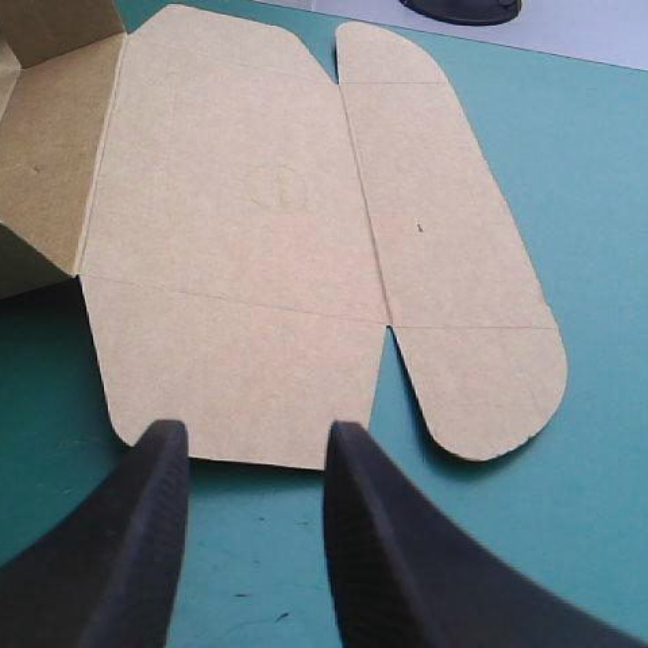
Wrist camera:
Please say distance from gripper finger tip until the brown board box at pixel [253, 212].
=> 33.9 cm
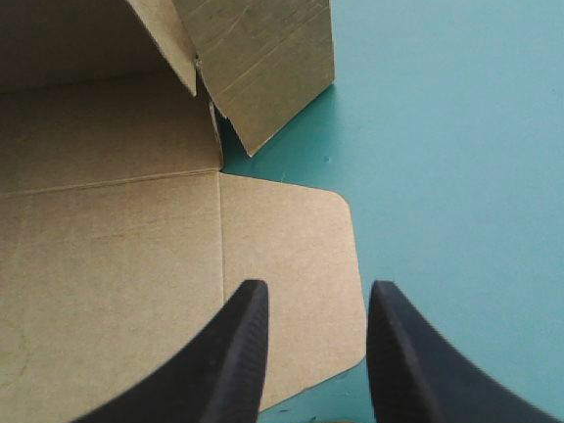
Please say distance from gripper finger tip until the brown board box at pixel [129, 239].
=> 27.2 cm
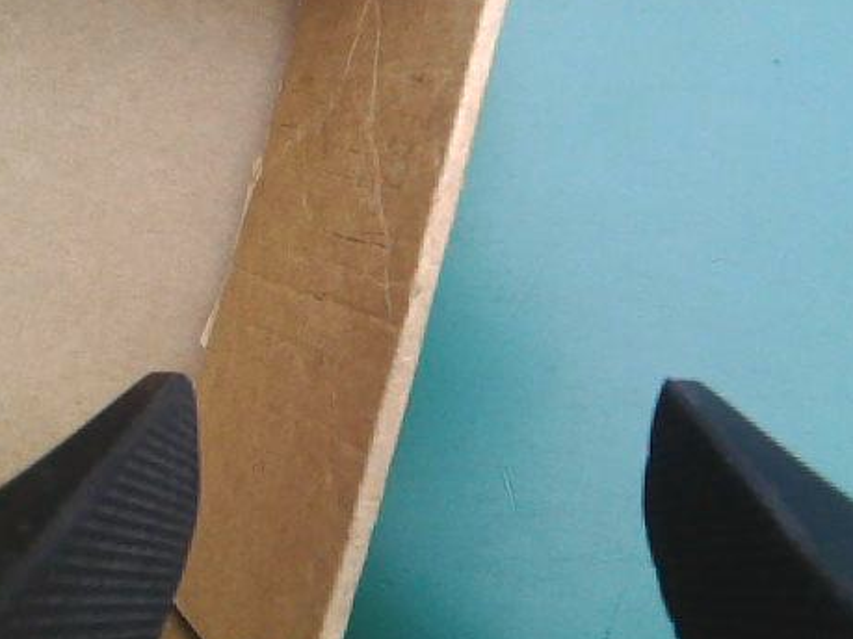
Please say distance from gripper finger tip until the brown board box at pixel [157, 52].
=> 19.5 cm
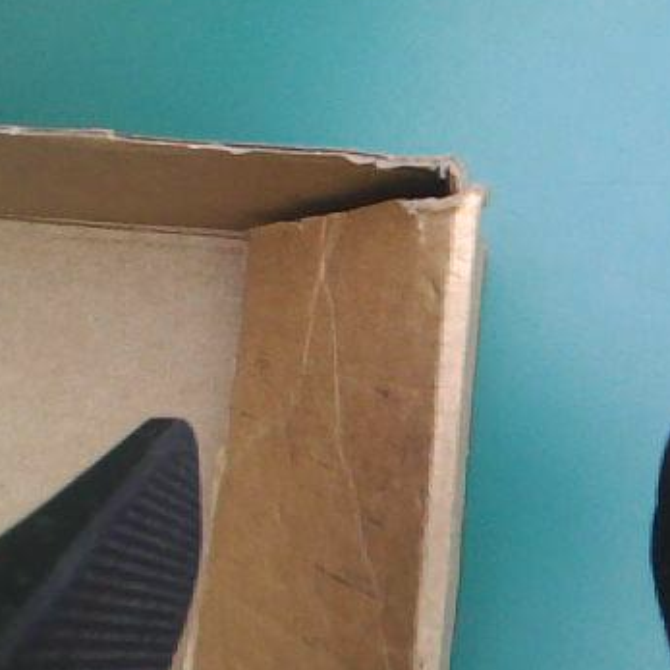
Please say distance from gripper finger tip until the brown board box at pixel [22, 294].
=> 20.0 cm
